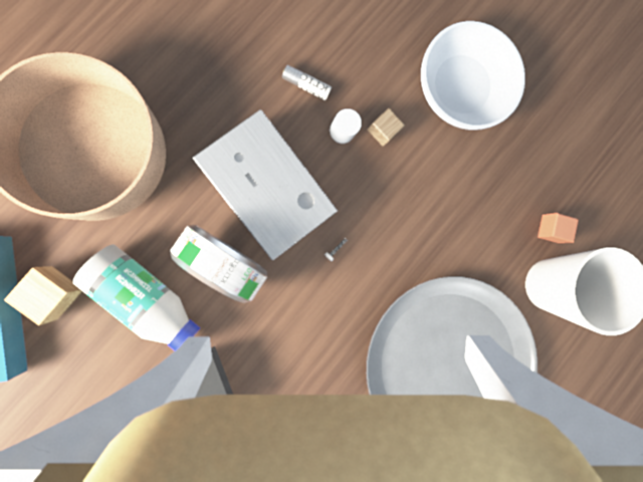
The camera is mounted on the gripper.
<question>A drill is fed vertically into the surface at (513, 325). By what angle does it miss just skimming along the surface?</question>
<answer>Approximately 65°</answer>
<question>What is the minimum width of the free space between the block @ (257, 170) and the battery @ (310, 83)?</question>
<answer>Approximately 2.0 in</answer>
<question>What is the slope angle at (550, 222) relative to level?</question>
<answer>Approximately 89°</answer>
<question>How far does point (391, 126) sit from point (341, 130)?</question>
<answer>Approximately 2.1 in</answer>
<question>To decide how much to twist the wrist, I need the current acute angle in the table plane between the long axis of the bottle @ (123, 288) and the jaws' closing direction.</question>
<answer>Approximately 41°</answer>
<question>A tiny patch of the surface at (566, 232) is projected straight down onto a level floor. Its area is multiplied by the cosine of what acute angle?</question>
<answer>Approximately 0°</answer>
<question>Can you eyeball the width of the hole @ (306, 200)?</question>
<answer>Approximately 0.6 in</answer>
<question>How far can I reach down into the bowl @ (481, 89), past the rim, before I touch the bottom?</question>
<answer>Approximately 1.0 in</answer>
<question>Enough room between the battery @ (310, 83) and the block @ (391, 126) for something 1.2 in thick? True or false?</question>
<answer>True</answer>
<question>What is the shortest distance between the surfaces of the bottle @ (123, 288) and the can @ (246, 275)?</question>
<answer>Approximately 1.1 in</answer>
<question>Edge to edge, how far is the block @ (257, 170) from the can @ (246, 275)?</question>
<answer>Approximately 0.4 in</answer>
